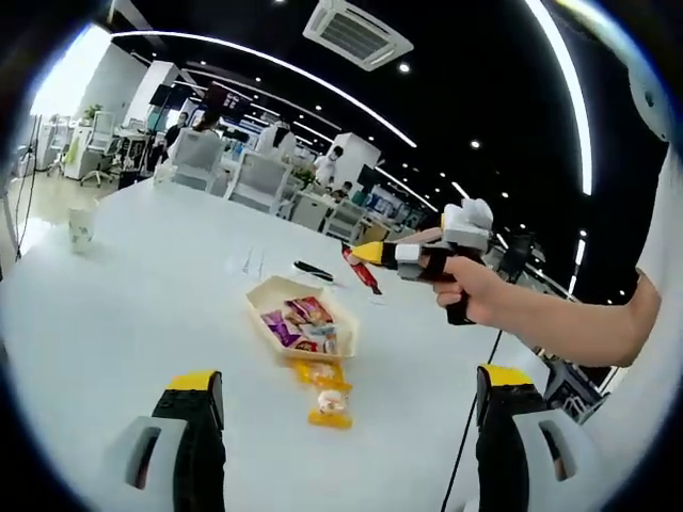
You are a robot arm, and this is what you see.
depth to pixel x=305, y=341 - 325 mm
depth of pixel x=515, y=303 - 206 mm
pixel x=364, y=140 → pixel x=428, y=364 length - 5767 mm
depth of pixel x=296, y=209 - 2822 mm
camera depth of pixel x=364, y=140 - 5100 mm
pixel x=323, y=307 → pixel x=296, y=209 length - 2572 mm
